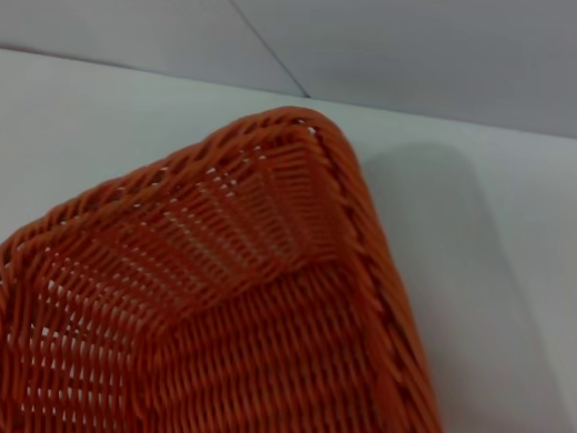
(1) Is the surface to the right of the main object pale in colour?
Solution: Yes, it is pale.
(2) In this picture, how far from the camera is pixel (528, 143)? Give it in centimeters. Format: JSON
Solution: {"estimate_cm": 35.1}
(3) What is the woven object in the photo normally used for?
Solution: It is normally used for holding, storing or carrying items.
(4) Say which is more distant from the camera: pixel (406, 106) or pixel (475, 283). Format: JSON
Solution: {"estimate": "pixel (406, 106)"}
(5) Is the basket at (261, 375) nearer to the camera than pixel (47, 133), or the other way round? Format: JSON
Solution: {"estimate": "basket at (261, 375)"}
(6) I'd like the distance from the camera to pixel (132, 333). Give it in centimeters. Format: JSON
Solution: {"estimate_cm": 40.0}
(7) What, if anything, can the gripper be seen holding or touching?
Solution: No gripper is visible.
